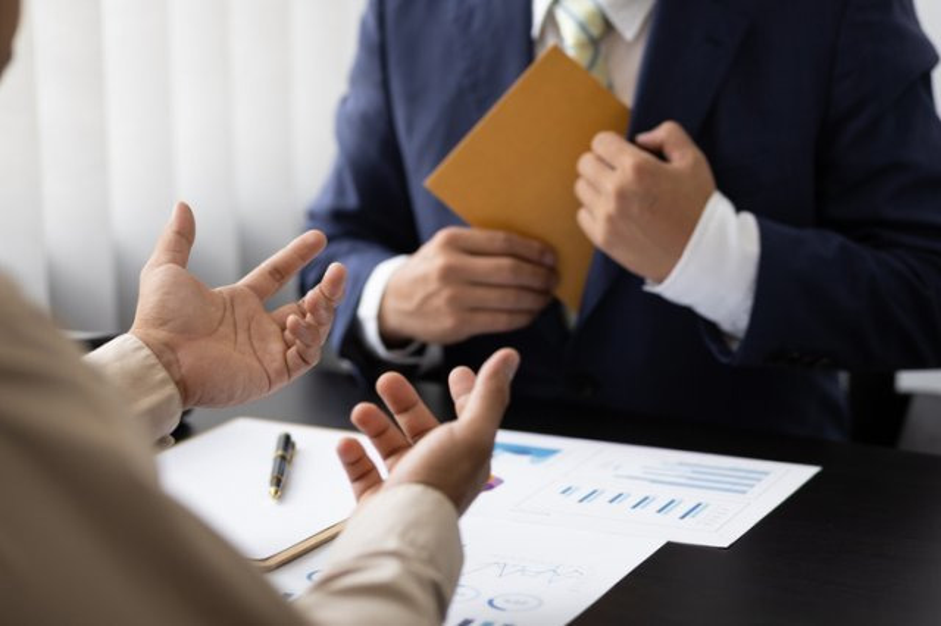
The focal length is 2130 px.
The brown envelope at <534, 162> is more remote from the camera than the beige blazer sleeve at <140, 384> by 0.43 m.
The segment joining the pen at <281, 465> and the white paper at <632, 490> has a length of 0.28 m.
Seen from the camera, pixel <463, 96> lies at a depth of 2.12 m.
